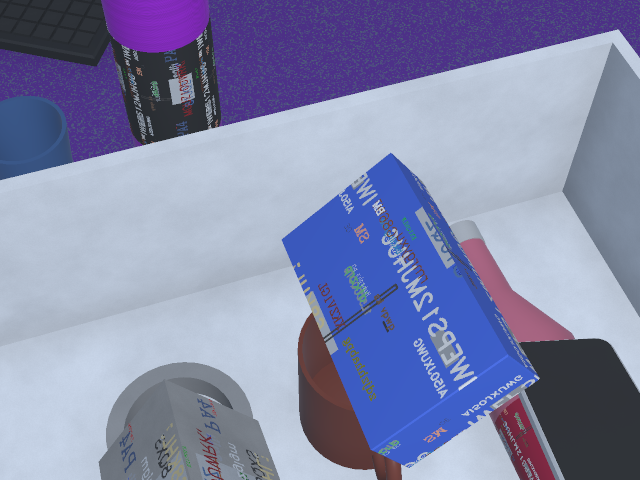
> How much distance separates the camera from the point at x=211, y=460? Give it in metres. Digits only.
0.536
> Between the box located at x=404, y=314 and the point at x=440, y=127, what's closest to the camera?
box located at x=404, y=314
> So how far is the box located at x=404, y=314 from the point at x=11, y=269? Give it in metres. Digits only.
0.277
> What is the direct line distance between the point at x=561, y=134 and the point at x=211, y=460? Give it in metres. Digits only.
0.379
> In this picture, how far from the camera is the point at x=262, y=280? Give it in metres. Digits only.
0.757
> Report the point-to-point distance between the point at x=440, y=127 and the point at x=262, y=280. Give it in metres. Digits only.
0.185
